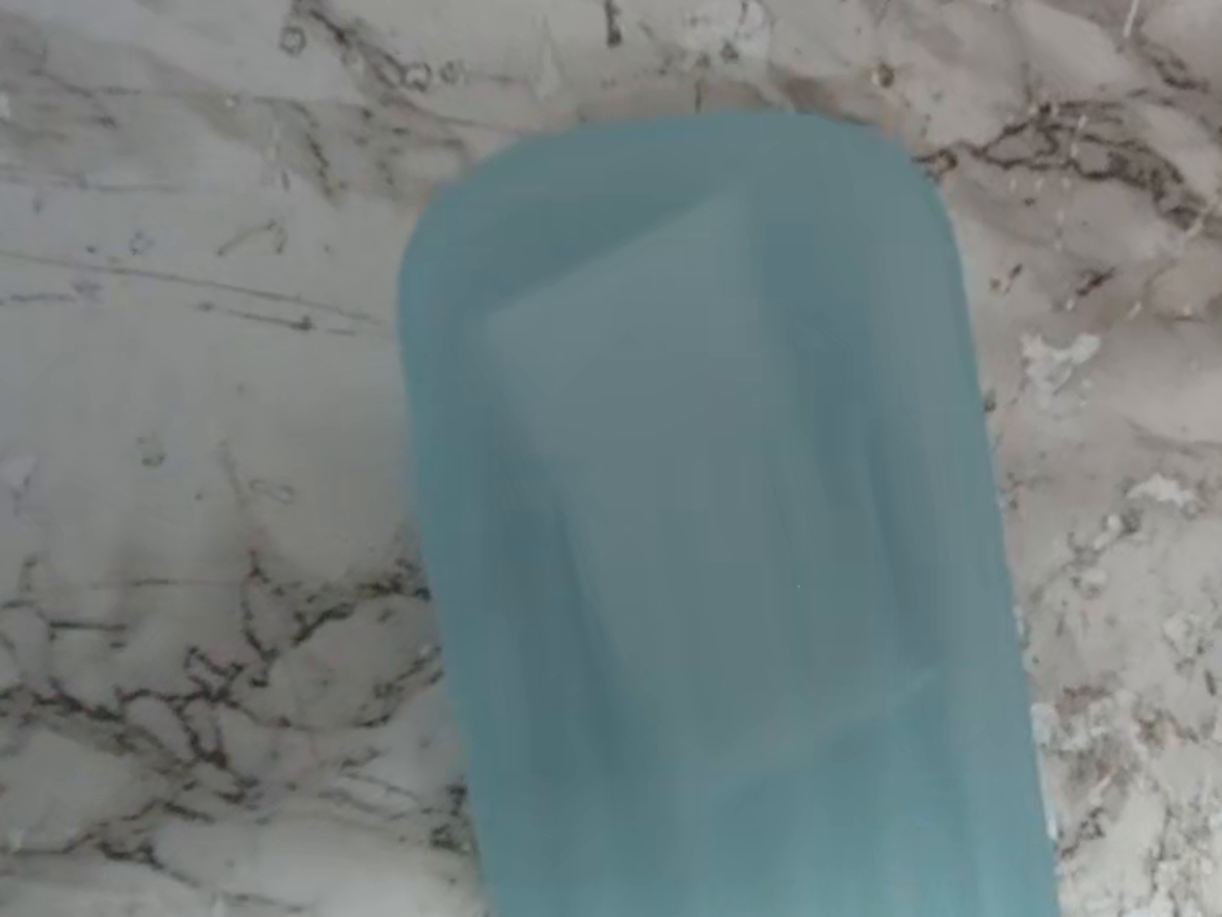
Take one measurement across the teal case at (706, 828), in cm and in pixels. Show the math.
Physical size: about 8.5 cm
Endpoints: (481, 864), (1035, 778)
Size in the image = sqrt((1035 - 481)^2 + (864 - 778)^2) = 561 px
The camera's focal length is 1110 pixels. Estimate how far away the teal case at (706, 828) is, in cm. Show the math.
Depth = focal length * physical size / size in the image = 1110 * 8.5 / 561 = 16.8 cm
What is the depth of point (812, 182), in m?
0.163
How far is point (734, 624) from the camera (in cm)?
15.8
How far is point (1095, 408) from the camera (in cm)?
18.0
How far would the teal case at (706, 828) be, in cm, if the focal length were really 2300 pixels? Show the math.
Depth = focal length * physical size / size in the image = 2300 * 8.5 / 561 = 34.8 cm
